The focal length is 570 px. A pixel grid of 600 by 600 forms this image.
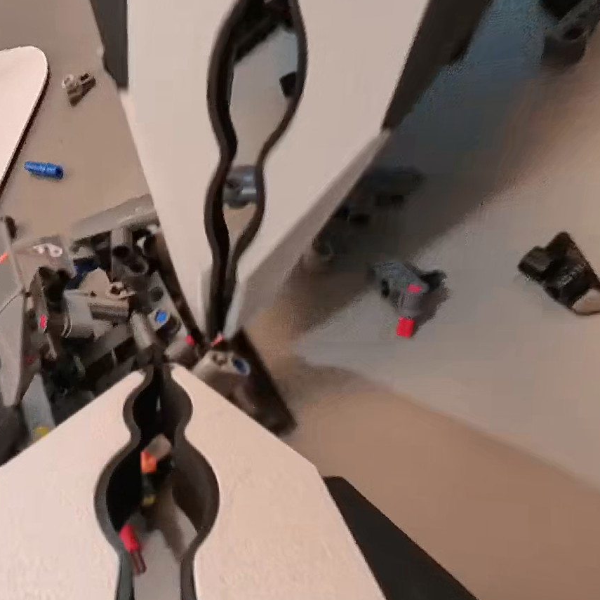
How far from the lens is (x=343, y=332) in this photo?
0.611ft

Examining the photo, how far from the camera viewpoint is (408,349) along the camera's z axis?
17.8 cm

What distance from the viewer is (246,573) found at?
0.235 ft

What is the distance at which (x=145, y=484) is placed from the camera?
0.550 ft

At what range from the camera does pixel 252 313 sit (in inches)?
6.28

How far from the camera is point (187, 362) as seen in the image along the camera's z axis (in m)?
0.180

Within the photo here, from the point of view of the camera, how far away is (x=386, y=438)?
0.166 m

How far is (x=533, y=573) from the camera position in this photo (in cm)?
14.0
